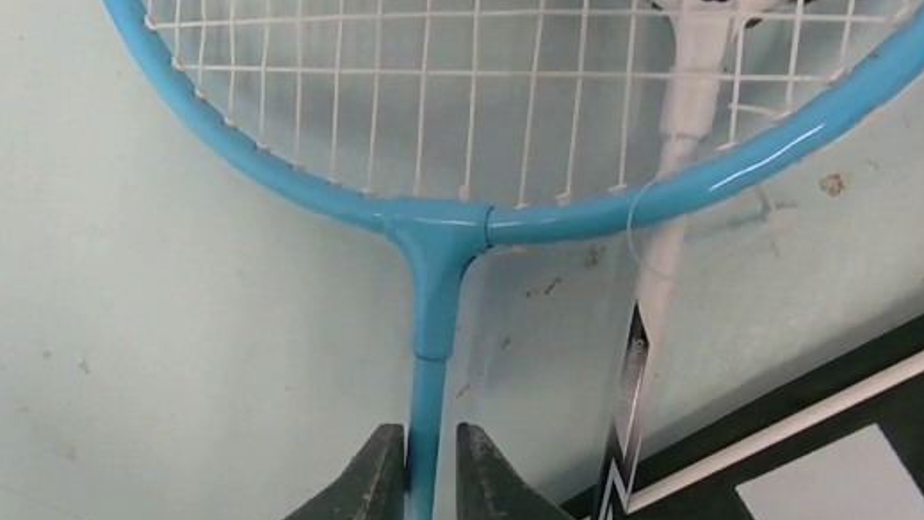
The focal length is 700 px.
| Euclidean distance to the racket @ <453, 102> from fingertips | 7.2 centimetres |
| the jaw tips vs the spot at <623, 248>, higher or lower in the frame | lower |
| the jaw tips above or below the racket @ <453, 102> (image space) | below |
